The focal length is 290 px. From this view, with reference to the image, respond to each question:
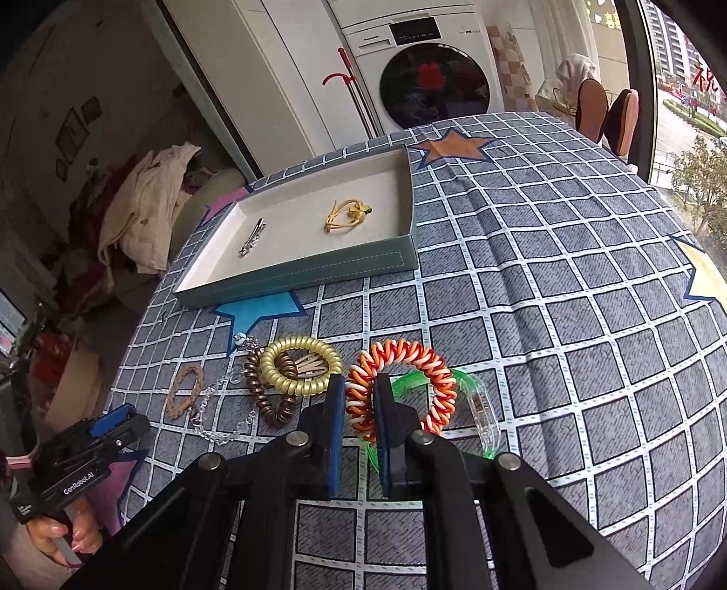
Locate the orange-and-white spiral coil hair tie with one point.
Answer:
(402,384)

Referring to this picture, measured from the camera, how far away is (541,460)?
0.112 m

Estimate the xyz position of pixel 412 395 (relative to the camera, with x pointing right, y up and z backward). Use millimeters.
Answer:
(30, -61, -166)

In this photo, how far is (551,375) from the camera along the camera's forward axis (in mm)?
139

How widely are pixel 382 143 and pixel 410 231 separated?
0.344 meters

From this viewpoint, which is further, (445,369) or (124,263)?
(124,263)

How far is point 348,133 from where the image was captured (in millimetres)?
1283

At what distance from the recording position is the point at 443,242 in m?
0.247

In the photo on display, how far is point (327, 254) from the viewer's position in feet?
0.754

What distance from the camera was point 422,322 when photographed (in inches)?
7.90

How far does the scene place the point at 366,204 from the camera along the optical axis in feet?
1.080

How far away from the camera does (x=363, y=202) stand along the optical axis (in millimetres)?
336

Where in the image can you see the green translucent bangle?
(478, 410)

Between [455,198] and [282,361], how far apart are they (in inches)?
9.22

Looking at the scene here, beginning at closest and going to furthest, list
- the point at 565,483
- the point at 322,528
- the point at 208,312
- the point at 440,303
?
1. the point at 565,483
2. the point at 322,528
3. the point at 440,303
4. the point at 208,312

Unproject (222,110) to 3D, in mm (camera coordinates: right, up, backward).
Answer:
(-580, 791, -914)

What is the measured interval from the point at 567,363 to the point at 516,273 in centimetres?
8.0

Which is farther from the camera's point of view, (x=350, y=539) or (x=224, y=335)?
(x=224, y=335)

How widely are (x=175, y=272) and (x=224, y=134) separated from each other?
914mm
